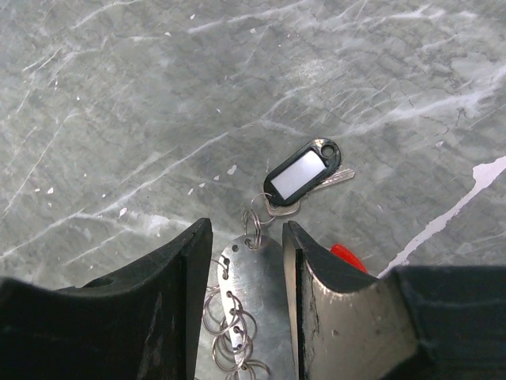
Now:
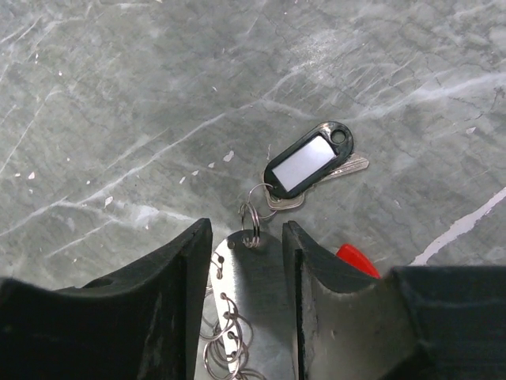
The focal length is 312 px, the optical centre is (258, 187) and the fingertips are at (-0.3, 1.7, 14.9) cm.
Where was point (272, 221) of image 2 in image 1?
[271, 226]
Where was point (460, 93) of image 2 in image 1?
[429, 112]
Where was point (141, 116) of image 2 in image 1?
[152, 135]
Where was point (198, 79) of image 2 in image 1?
[203, 102]
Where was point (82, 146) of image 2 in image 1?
[98, 162]
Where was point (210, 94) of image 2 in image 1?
[215, 115]
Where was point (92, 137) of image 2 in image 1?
[108, 154]
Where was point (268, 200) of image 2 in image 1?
[267, 208]
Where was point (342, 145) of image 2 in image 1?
[331, 158]
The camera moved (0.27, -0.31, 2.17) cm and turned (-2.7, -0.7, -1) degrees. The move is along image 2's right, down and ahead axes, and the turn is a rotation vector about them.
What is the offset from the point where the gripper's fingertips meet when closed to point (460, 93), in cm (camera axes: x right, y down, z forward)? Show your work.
Same point in image 1: (429, 112)
Lens distortion: small
Corrected for the turn = (429, 112) rotated by (2.7, 0.7, 1) degrees = (438, 99)
Disparity in x = 438 - 460 = -22 px
Pixels from centre = 438 - 258 = 180 px
Depth = (focal length * move right - pixels from centre * move ahead) / disparity = (312 * 0.27 - 180 * 2.17) / (-22) = (84.24 - 390.6) / (-22) = -306.36 / (-22) = 13.9 cm
Right of the camera ~ 9.1 cm
Down from the camera ~ -4.3 cm
From the fingertips = (right, down, depth) - fingertips = (9.1, -4.3, 13.9) - (-0.3, 1.7, 14.9) = (9.4, -6.0, -1.0) cm
Between the fingers? no
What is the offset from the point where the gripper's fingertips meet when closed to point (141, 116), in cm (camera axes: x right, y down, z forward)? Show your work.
Same point in image 1: (152, 135)
Lens distortion: small, but the parallax is too slight for a reliable depth
Depth ~ 18.7 cm
Right of the camera = (x - centre x) * depth / focal length = (141 - 258) * 18.7 / 312 = -7.0 cm
Down from the camera = (y - centre y) * depth / focal length = (116 - 187) * 18.7 / 312 = -4.3 cm
From the fingertips = (right, down, depth) - fingertips = (-7.0, -4.3, 18.7) - (-0.3, 1.7, 14.9) = (-6.7, -6.0, 3.8) cm
Between the fingers? no
